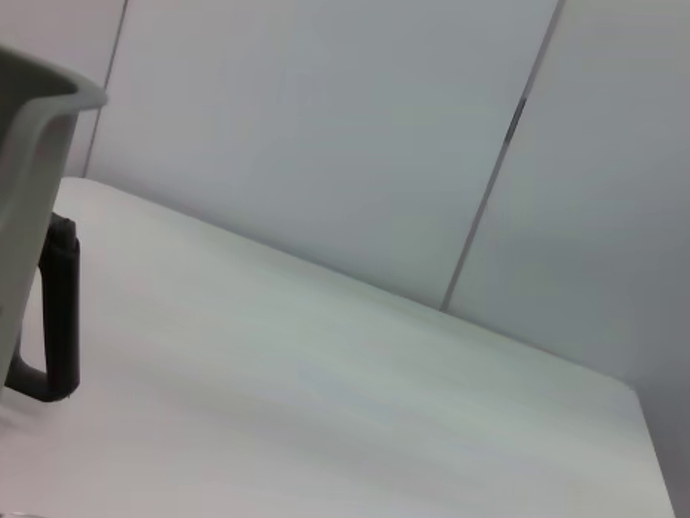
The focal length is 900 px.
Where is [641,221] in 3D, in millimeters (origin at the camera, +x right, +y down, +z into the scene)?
(269, -34, 813)

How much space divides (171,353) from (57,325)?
15.7cm

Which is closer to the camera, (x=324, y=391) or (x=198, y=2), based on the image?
(x=324, y=391)

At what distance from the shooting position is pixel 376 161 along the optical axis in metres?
0.856

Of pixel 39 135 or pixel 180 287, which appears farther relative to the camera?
pixel 180 287

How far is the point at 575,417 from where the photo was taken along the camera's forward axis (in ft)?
2.346

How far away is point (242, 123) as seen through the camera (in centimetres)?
87.6

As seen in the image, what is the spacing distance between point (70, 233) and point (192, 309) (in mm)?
241

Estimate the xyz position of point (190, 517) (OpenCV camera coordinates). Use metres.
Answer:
(-0.073, 0.122, 0.430)

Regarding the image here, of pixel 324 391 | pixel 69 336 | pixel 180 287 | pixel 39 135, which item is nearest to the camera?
pixel 39 135

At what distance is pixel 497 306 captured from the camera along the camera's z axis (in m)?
0.858

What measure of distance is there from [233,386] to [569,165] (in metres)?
0.404

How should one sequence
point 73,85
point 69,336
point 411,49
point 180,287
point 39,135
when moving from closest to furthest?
point 39,135
point 73,85
point 69,336
point 180,287
point 411,49

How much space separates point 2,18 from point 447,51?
43.3cm

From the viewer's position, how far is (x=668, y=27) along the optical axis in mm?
778

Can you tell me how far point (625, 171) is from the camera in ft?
2.651

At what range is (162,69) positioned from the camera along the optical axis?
34.72 inches

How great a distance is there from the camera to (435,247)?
0.861m

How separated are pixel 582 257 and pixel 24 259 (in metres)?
0.618

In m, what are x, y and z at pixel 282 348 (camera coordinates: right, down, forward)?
(-0.045, 0.064, 0.653)

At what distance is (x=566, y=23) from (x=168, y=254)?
0.399 meters

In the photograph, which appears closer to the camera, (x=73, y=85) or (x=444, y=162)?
(x=73, y=85)

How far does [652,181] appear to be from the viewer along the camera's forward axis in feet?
2.640
